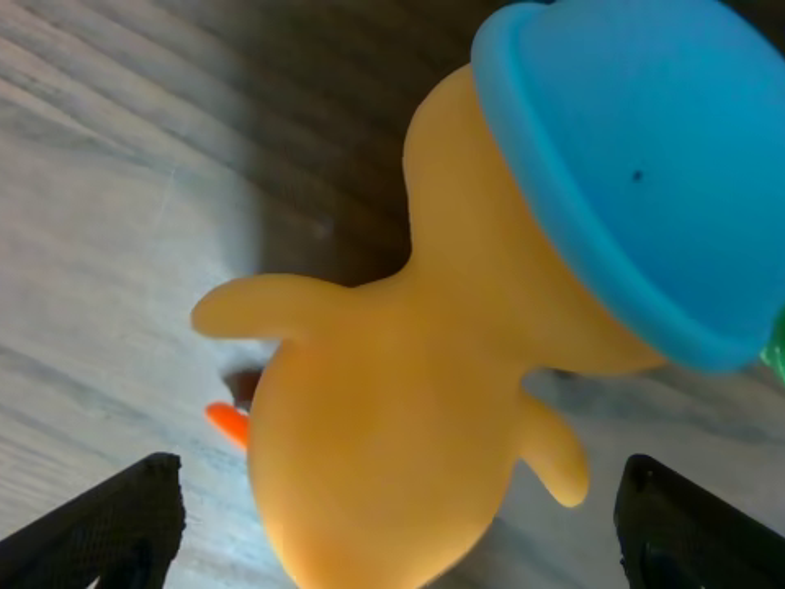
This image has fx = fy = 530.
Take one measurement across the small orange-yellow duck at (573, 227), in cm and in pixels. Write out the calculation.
Actual size ≈ 9.2 cm
Edge pixels: (254, 493), (780, 56)
Apparent size = √((780 - 254)² + (493 - 56)²) = 684 px
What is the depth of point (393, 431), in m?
0.080
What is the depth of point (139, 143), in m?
0.104
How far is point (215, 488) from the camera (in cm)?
14.5
